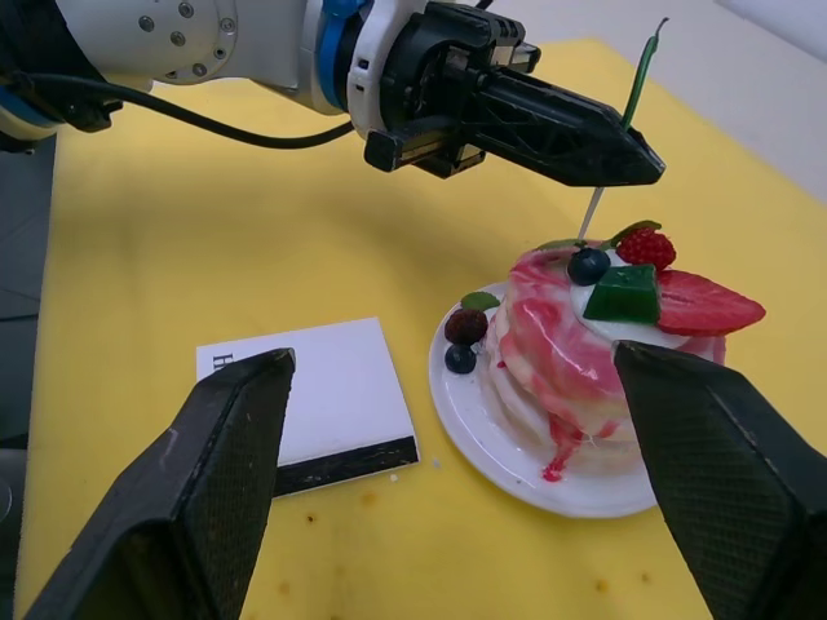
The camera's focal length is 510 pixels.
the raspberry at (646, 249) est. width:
0.017 metres
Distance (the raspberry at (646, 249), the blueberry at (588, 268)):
0.022 metres
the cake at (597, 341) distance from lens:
0.167 metres
